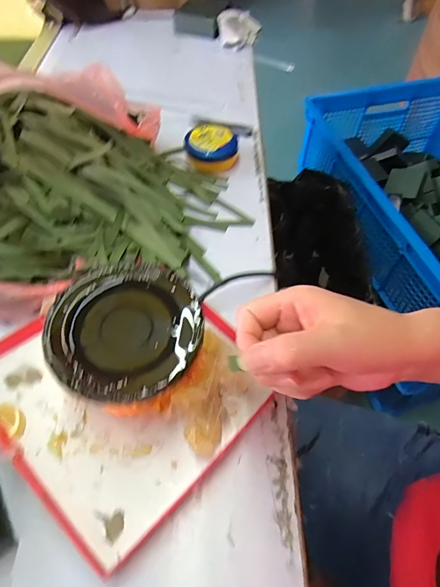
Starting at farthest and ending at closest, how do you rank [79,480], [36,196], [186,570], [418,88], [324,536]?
[418,88] → [36,196] → [324,536] → [79,480] → [186,570]

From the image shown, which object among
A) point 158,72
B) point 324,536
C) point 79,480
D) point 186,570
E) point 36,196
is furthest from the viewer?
point 158,72

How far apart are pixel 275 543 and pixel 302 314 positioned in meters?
0.170

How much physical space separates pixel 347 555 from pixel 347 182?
2.528ft

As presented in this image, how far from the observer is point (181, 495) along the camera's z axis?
0.929 ft

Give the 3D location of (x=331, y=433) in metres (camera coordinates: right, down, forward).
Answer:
(0.131, 0.165, 0.440)

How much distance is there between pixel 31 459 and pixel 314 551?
292 mm

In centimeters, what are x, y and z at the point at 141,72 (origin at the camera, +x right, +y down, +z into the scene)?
(-15.9, -44.7, 75.6)

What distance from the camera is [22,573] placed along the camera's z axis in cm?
26.0

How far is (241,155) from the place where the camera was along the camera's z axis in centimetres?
52.4

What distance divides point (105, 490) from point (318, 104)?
1134 mm

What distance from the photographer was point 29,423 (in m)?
0.303

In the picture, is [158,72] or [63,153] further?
[158,72]

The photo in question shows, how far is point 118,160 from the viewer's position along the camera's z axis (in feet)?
1.480

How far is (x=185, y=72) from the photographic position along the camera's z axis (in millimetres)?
736

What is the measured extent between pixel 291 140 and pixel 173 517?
5.945ft

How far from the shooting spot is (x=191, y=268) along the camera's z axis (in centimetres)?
41.1

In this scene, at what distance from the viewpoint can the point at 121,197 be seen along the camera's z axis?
0.435 m

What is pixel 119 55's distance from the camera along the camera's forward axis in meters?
0.760

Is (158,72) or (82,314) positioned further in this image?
(158,72)

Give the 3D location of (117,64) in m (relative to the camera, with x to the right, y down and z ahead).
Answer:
(-0.210, -0.471, 0.769)

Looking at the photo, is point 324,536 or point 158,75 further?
point 158,75

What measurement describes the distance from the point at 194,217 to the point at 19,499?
32.7 centimetres
